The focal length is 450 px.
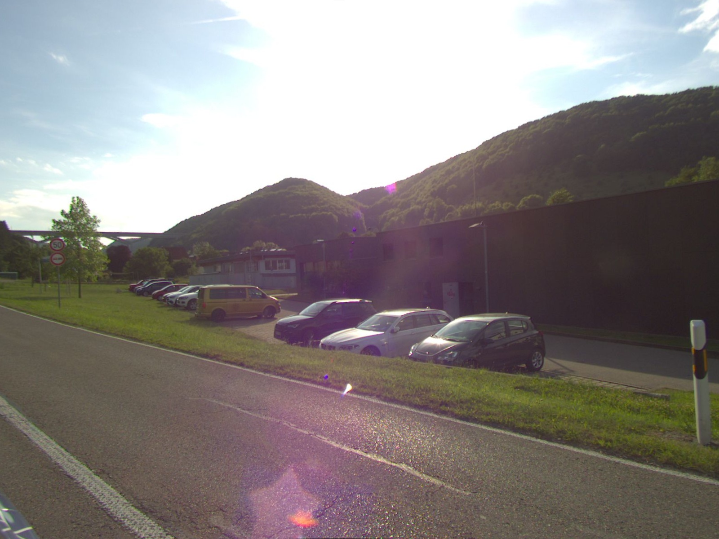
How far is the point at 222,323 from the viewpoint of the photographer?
24.6 meters

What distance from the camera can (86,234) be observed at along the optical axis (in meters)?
34.3

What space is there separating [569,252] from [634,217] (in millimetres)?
3095

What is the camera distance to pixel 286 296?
147 ft

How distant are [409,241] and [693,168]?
48.9 meters

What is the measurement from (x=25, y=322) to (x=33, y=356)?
736 cm

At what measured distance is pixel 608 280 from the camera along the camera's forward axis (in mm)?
19750

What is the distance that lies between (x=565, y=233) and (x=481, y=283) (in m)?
5.61

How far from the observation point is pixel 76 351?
334 inches

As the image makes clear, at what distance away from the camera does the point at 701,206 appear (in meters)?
16.9

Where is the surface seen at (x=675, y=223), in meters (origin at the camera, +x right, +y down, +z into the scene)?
(12.00, -1.72, 17.56)

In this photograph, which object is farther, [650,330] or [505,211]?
[505,211]

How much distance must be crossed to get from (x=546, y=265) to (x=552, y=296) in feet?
4.89

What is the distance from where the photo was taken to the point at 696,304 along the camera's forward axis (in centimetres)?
1714

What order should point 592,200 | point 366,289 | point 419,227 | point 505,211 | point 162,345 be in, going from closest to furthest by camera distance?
point 162,345, point 592,200, point 505,211, point 419,227, point 366,289

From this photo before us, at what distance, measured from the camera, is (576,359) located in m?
13.5

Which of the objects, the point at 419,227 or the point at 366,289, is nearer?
the point at 419,227

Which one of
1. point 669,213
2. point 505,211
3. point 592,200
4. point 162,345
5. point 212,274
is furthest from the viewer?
point 212,274

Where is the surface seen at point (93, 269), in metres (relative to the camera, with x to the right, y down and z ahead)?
(-21.25, 0.01, 34.94)

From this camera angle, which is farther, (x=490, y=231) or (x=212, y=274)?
(x=212, y=274)

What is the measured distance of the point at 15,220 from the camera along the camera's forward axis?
1869 centimetres

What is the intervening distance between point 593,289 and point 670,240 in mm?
3577

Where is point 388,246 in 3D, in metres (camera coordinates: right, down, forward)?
(2.13, -1.71, 34.05)
